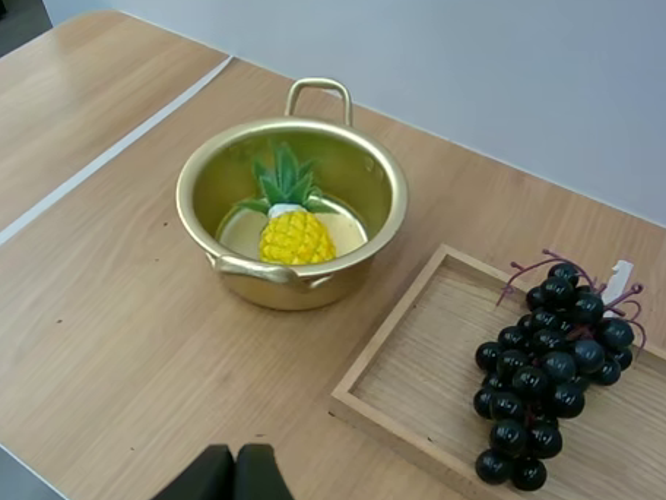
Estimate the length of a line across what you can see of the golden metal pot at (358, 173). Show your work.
Physical span ~ 15.8 cm
Edge pixels: (243, 125), (354, 288)
Apparent span = sqrt((354 - 243)**2 + (288 - 125)**2) = 197 px
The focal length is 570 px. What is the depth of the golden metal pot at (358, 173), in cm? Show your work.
Depth = focal length * physical span / apparent span = 570 * 15.8 / 197 = 45.7 cm
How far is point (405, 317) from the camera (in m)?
0.416
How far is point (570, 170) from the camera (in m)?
0.497
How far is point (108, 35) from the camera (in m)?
0.655
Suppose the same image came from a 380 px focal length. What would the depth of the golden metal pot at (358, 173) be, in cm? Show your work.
Depth = focal length * physical span / apparent span = 380 * 15.8 / 197 = 30.5 cm
